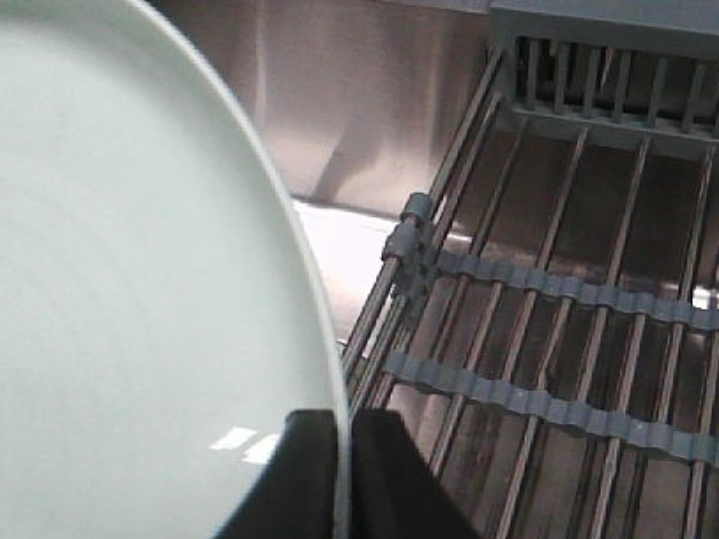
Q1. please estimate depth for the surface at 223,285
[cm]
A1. 15.2 cm

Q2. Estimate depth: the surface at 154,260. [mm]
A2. 156 mm

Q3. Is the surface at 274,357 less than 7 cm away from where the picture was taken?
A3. Nope

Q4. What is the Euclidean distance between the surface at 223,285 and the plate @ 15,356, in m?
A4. 0.043 m

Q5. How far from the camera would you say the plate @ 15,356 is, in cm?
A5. 16.1 cm

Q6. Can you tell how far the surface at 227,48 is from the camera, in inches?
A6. 23.1 in

